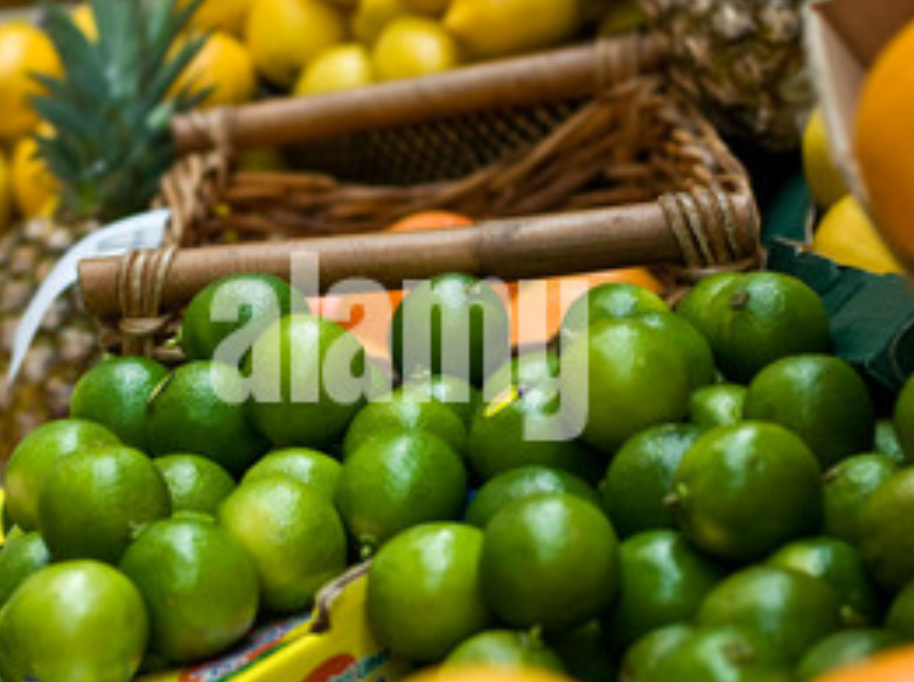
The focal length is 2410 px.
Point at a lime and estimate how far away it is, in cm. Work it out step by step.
Pixel: (71, 634)
Edge pixels: (1, 676), (138, 596)
Size in pixels = sqrt((138 - 1)**2 + (676 - 596)**2) = 159 px
Actual size ~ 5.4 cm
Distance from the camera = focal length * actual size / size in pixels = 2410 * 5.4 / 159 = 81.8 cm
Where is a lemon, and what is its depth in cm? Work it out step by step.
Pixel: (513, 8)
Edge pixels: (446, 19), (576, 1)
Size in pixels = sqrt((576 - 446)**2 + (19 - 1)**2) = 131 px
Actual size ~ 7.0 cm
Distance from the camera = focal length * actual size / size in pixels = 2410 * 7.0 / 131 = 128.8 cm
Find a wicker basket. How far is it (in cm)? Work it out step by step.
Pixel: (523, 201)
Edge pixels: (82, 271), (726, 152)
Size in pixels = sqrt((726 - 82)**2 + (271 - 152)**2) = 655 px
Actual size ~ 33.0 cm
Distance from the camera = focal length * actual size / size in pixels = 2410 * 33.0 / 655 = 121.4 cm
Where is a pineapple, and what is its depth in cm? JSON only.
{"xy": [89, 187], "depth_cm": 127.6}
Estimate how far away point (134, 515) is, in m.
0.86
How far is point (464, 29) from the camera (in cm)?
130.0
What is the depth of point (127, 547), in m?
0.86
